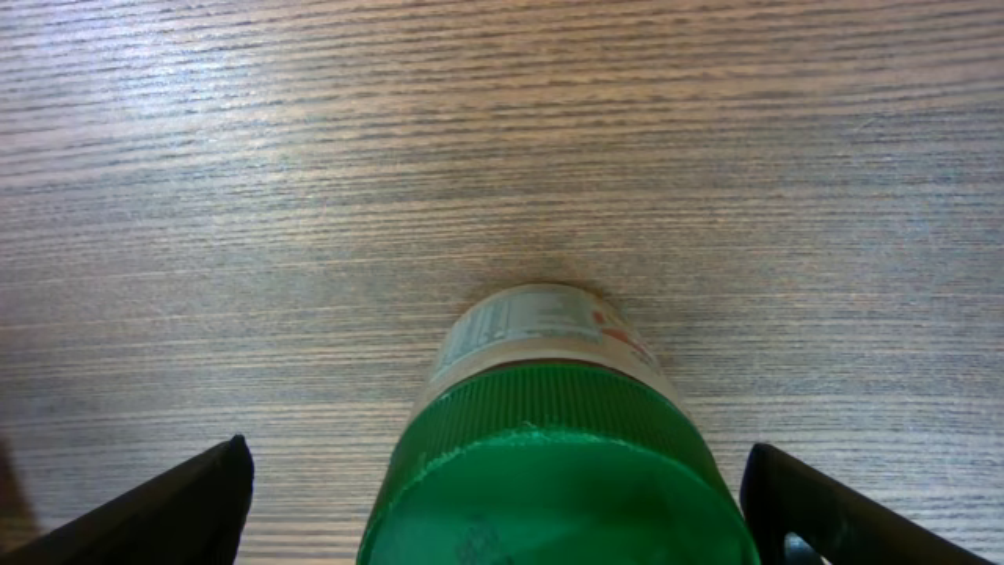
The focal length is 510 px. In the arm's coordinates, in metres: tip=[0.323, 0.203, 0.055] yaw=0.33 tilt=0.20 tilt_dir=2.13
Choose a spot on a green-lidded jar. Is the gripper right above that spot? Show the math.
Green-lidded jar: at (552, 471)
Spot straight below the gripper: (495, 468)
Gap right in the picture ~ 0.010 m
Gap up in the picture ~ 0.013 m
Picture right, in the arm's axes = (cos(yaw), sin(yaw)) = (cos(0.33), sin(0.33)) = (0.946, 0.324)
Picture up, in the arm's axes = (-sin(yaw), cos(yaw)) = (-0.324, 0.946)
Move = gap right * picture right + gap up * picture up = 0.010 * (0.946, 0.324) + 0.013 * (-0.324, 0.946) = (0.005, 0.016) m
Goal = tip + move = (0.323, 0.203) + (0.005, 0.016) = (0.328, 0.219) m
Distance to move = sqrt(0.005**2 + 0.016**2) = 0.017 m
Lined up (within 0.02 m)? 0.017 < 0.02, so yes
